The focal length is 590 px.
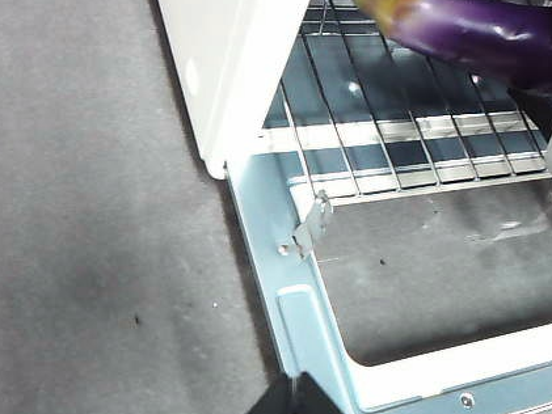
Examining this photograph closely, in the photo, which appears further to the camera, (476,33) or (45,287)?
(45,287)

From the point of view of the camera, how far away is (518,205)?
1.352 feet

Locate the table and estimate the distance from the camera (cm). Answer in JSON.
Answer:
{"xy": [38, 193], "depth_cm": 32.7}

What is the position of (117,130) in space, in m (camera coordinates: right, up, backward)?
(-0.093, 0.045, -0.359)

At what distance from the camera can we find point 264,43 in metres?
0.24

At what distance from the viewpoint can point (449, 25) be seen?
0.887ft

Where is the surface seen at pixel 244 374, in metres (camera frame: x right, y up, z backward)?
(-0.016, -0.087, -0.305)

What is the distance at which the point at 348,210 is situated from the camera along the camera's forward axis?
37.4 cm

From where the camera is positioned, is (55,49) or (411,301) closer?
(411,301)

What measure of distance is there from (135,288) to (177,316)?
0.086ft

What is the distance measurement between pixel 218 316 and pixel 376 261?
105 millimetres

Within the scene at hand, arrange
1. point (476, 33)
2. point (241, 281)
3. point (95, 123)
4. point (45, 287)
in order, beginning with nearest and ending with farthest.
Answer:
point (476, 33), point (45, 287), point (241, 281), point (95, 123)

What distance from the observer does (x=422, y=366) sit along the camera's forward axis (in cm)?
28.7

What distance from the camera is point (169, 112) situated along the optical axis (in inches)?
14.78

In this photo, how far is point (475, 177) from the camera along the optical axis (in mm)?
377

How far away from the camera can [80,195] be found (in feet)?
1.09

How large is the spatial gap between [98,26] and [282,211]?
0.18 m

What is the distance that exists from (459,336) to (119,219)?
208mm

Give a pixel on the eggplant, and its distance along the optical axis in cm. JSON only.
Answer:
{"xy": [483, 29], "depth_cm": 26.9}
